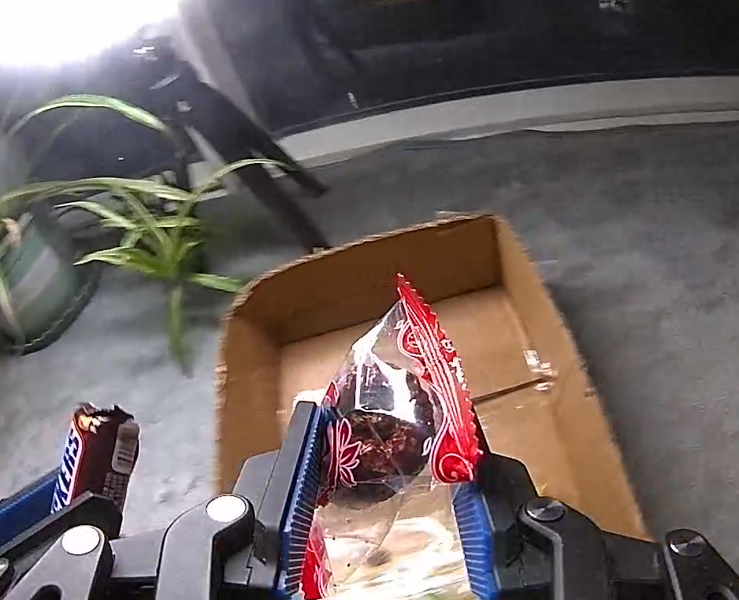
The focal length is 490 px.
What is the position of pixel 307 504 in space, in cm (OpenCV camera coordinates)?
(-1.2, 3.9, 8.7)

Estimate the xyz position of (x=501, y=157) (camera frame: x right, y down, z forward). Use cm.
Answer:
(11.4, -12.4, 39.7)

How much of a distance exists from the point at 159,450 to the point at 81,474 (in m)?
0.18

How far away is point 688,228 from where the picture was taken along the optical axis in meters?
0.30

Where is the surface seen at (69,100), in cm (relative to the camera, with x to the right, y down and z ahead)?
(-21.7, -14.3, 28.0)

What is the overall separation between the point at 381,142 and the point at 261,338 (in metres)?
0.24

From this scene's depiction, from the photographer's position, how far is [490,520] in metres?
0.08

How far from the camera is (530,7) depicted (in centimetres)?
35.2

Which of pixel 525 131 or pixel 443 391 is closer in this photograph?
pixel 443 391

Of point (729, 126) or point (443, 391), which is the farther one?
point (729, 126)

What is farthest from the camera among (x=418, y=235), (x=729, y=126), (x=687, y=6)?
(x=729, y=126)

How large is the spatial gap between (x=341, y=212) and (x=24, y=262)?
0.30 metres

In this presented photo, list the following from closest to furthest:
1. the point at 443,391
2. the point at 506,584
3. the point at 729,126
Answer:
the point at 506,584, the point at 443,391, the point at 729,126

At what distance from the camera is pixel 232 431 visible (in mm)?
241

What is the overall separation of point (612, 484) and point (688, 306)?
155mm

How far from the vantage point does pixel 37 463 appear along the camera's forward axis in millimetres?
330

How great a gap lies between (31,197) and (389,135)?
34.0 centimetres

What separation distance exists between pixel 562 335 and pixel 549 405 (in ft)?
0.19

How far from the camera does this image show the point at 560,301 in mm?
295

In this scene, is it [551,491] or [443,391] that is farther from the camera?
[551,491]

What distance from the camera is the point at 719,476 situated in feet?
0.64

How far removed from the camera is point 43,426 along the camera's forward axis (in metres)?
0.35

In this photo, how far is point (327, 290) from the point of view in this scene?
0.986ft
